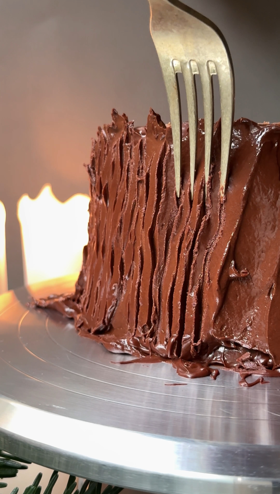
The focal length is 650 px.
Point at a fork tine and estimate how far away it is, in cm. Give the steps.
Position in the image: (192, 114)
Edge pixels: (191, 60), (192, 199)
Apparent size = sqrt((192 - 191)^2 + (199 - 60)^2) = 139 px
True size ≈ 5.4 cm
Depth = focal length * true size / apparent size = 650 * 5.4 / 139 = 25.3 cm
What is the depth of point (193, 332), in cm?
26.1
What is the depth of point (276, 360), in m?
0.26
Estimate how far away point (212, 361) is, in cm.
26.0
